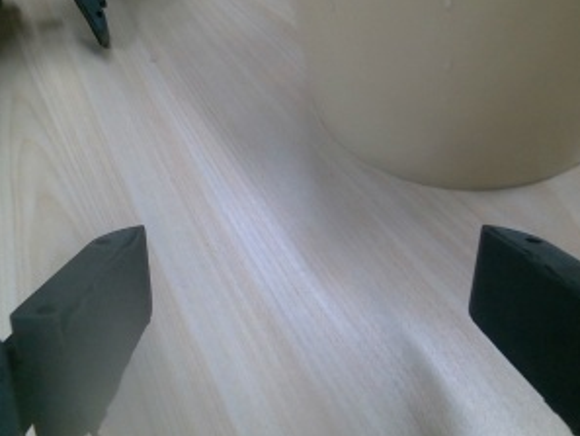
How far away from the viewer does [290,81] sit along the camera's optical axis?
0.709 feet

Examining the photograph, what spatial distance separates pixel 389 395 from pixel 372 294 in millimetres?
34

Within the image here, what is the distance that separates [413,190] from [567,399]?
0.358 ft

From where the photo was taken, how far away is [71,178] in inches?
7.78

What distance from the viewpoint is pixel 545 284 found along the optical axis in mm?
77

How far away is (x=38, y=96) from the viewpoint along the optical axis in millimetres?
233

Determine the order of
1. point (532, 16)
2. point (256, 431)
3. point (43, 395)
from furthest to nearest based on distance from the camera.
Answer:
point (256, 431), point (532, 16), point (43, 395)

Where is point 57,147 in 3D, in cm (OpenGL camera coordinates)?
(-11.8, 3.6, -21.0)

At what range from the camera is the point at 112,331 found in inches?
3.05

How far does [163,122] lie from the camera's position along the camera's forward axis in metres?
0.211

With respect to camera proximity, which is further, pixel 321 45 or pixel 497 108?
pixel 321 45

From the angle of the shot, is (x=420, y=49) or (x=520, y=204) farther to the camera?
(x=520, y=204)

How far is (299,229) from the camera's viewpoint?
0.554ft

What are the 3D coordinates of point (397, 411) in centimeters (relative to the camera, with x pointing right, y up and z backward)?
(3.3, -6.0, -13.1)

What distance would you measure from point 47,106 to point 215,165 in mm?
113

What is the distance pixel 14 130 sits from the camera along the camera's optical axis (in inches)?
8.70

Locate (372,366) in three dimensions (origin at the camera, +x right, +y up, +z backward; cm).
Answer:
(2.7, -4.8, -13.9)

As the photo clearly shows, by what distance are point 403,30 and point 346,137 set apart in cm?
6.3

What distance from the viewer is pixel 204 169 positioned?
0.191 meters

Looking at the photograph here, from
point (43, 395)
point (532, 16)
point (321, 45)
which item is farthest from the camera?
point (321, 45)

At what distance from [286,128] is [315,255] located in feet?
0.224
